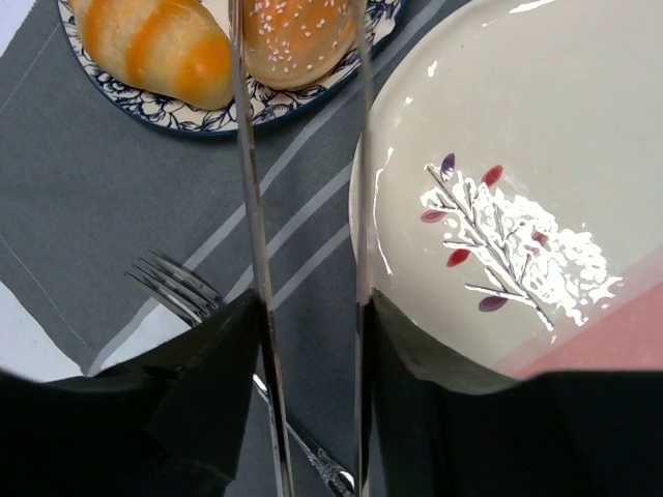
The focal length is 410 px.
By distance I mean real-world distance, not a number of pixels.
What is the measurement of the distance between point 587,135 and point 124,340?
26.5cm

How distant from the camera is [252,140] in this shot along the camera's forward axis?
21.8 centimetres

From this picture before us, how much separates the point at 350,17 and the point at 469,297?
14.1cm

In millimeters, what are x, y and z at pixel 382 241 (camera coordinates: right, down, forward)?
(25, -6, 199)

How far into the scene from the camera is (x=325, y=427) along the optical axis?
0.210 meters

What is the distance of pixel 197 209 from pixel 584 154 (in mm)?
196

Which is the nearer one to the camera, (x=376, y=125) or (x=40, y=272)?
(x=376, y=125)

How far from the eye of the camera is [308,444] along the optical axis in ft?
0.695

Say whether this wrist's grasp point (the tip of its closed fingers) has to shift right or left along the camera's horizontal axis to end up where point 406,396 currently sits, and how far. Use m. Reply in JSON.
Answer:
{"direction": "right", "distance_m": 0.021}

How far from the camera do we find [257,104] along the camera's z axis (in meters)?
0.211

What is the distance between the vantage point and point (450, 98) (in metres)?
0.193

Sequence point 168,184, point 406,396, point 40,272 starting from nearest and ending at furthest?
1. point 406,396
2. point 168,184
3. point 40,272

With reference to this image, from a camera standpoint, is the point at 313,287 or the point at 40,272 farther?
the point at 40,272

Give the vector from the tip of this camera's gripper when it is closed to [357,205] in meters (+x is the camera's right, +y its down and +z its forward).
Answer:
(0.019, -0.041, 0.049)

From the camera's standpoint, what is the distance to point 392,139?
198 mm

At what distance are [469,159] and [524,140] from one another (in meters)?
0.026

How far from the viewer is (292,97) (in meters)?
0.202

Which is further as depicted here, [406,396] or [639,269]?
[639,269]

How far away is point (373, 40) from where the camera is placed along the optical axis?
189 millimetres

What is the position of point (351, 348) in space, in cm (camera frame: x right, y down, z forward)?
(1.0, 4.8, 20.6)

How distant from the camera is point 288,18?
170 millimetres

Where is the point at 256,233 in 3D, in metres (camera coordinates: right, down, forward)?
(-0.040, -0.011, 0.218)

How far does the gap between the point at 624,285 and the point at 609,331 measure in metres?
0.021

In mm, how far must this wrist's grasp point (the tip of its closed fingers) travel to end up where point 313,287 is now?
62

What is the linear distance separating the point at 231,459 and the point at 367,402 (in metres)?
0.104

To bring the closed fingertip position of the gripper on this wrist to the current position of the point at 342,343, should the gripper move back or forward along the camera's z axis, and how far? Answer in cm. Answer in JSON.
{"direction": "forward", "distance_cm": 5.8}

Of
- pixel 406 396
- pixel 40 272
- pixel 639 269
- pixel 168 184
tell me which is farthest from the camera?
pixel 40 272
